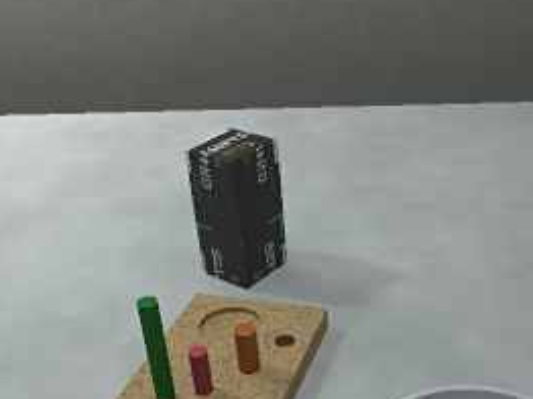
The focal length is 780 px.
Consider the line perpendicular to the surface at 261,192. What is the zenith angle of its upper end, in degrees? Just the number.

90

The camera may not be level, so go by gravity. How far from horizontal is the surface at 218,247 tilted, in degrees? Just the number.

90

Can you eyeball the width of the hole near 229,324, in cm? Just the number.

3.2

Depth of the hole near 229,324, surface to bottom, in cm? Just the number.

0.3

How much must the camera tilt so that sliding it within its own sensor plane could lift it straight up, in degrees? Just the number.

26

